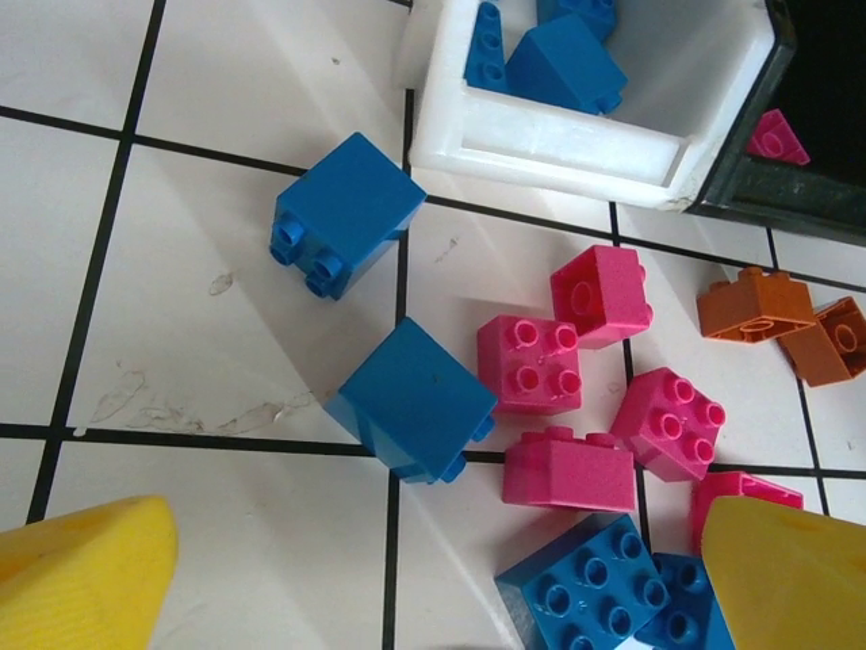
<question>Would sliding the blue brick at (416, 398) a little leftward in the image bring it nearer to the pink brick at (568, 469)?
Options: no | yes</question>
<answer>no</answer>
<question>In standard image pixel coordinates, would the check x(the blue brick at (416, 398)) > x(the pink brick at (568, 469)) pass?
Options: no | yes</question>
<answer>no</answer>
